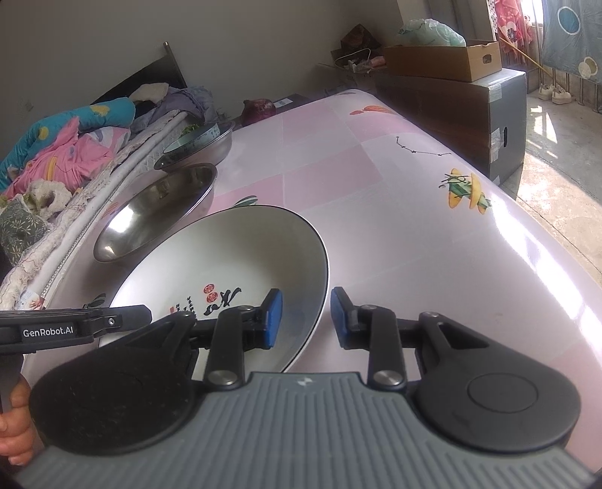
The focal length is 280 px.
- How much distance lies between point (125, 136) and point (258, 418), point to point (centimetres)? Roughly is fine. Digits only.
= 152
- Who's closer to the camera, point (434, 179) or point (227, 22)?
= point (434, 179)
- Depth of point (258, 418) from the viewer (centimetres)? Roughly is fine. Digits only.
= 4
- checking depth order, point (125, 136) or point (320, 134) nearer the camera?
= point (320, 134)
- I want to know how far point (148, 33) is from the camera. [centimetres] Roughly is fine. Digits only.
= 142
